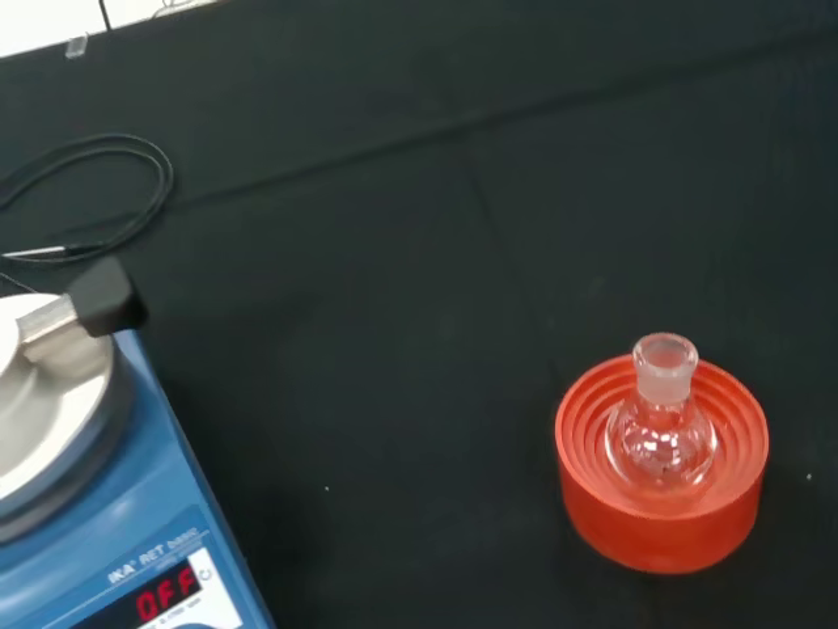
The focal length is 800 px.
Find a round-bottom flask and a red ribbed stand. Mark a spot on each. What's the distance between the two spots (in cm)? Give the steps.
Round-bottom flask: pixel (663, 437), depth ≈ 36.0 cm
Red ribbed stand: pixel (663, 493), depth ≈ 35.9 cm
Offset in the image plane ≈ 2.5 cm
Depth offset = 36.0 - 35.9 = 0.1 cm
Total distance = √(offset in the image plane² + depth offset²) = √(2.5² + 0.1²) = 2.5 cm
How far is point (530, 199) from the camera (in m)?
0.570
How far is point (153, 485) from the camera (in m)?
0.384
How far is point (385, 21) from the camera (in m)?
0.776
